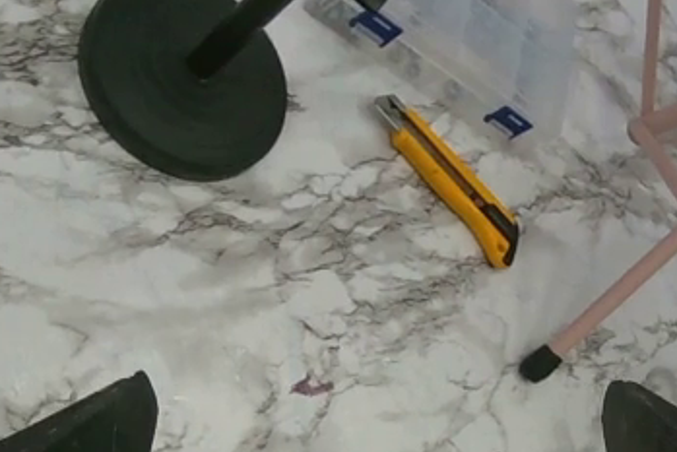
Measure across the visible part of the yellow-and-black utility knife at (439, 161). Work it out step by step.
Physical span: about 13.7 cm
Endpoints: (385, 96), (513, 252)
Span in the image = sqrt((513 - 385)^2 + (252 - 96)^2) = 202 px
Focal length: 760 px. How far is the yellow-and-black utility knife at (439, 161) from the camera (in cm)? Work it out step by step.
Depth = focal length * physical span / span in the image = 760 * 13.7 / 202 = 51.5 cm
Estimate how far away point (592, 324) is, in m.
0.516
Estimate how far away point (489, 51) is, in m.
0.522
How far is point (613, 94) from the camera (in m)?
0.687
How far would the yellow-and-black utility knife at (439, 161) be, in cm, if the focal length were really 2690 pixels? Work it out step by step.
Depth = focal length * physical span / span in the image = 2690 * 13.7 / 202 = 182.4 cm
